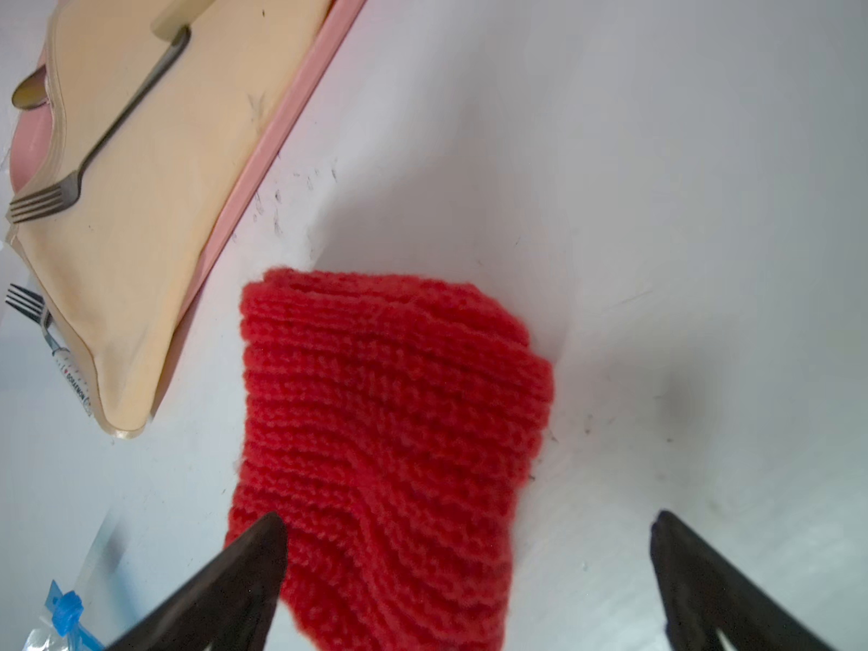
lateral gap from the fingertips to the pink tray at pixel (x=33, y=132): left: 352 millimetres
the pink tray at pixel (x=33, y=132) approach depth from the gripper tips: 265 millimetres
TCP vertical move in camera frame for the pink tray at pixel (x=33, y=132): up
